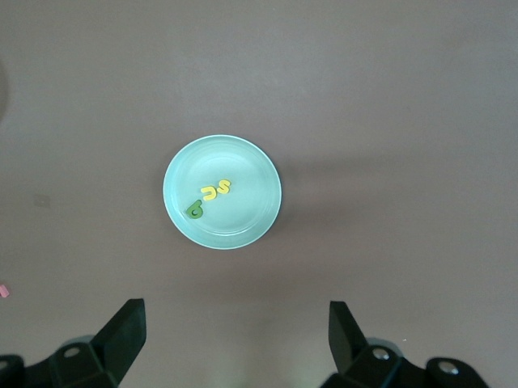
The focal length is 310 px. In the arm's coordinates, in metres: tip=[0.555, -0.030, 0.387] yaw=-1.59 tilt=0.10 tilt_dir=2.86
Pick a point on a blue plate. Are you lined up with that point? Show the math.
Blue plate: pixel (222, 183)
Spot straight below the gripper: (258, 182)
Gap right in the picture ~ -0.062 m
Gap up in the picture ~ -0.001 m
Picture right, in the arm's axes = (cos(yaw), sin(yaw)) = (cos(-1.59), sin(-1.59)) = (-0.019, -1.000)
Picture up, in the arm's axes = (-sin(yaw), cos(yaw)) = (1.000, -0.019)
Move = gap right * picture right + gap up * picture up = -0.062 * (-0.019, -1.000) + (-0.001) * (1.000, -0.019) = (0.000, 0.062) m
New position = tip + move = (0.555, -0.030) + (0.000, 0.062) = (0.555, 0.032) m
Distance to move = sqrt(0.000**2 + 0.062**2) = 0.062 m
Lined up (within 0.02 m)? 0.062 >= 0.02, so no
